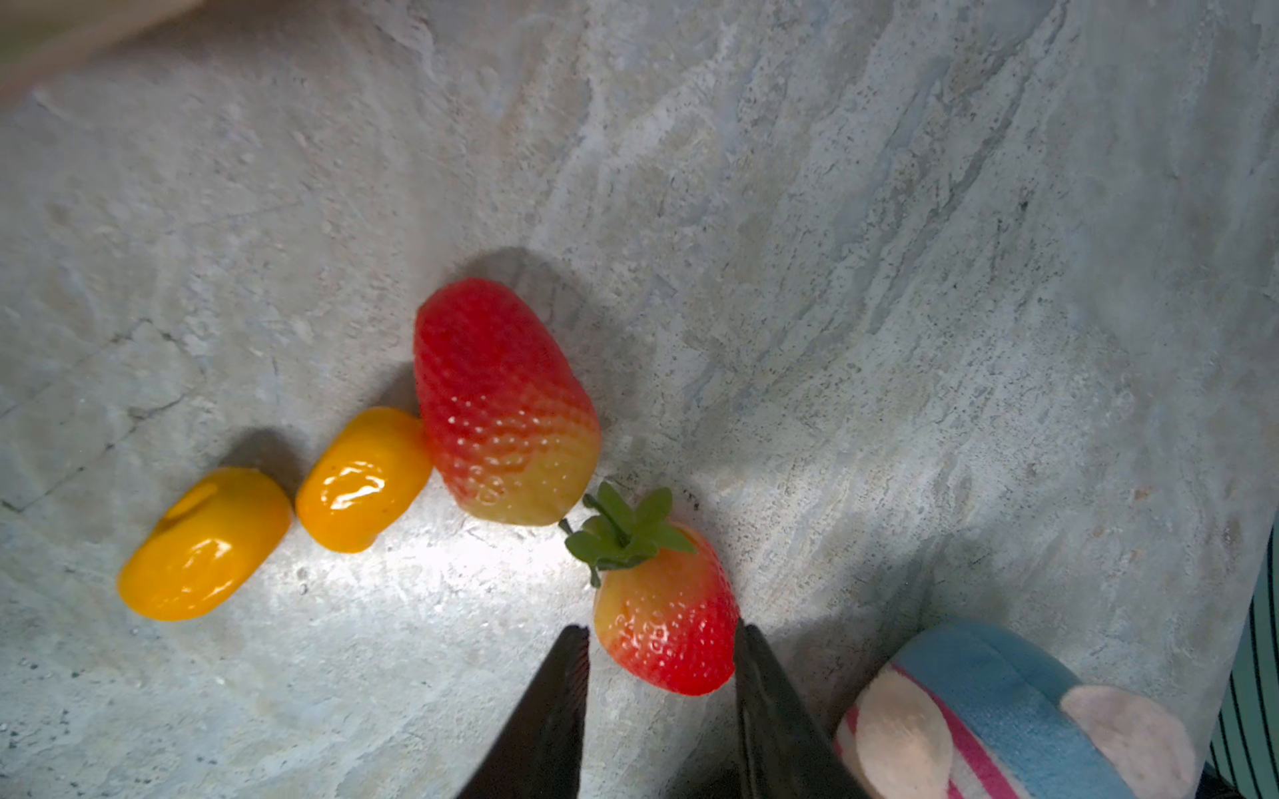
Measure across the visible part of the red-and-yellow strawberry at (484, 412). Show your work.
Physical span ≈ 3.8 cm
Edges: (427, 447), (568, 363)
Apparent span = √((568 - 427)² + (447 - 363)²) = 164 px
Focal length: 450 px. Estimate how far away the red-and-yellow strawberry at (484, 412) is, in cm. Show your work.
Depth = focal length · physical span / apparent span = 450 · 3.8 / 164 = 10.4 cm
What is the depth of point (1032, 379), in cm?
17.1
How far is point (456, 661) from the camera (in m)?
0.140
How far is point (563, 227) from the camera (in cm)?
12.5
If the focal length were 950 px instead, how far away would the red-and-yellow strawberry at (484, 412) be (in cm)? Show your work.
Depth = focal length · physical span / apparent span = 950 · 3.8 / 164 = 22.0 cm
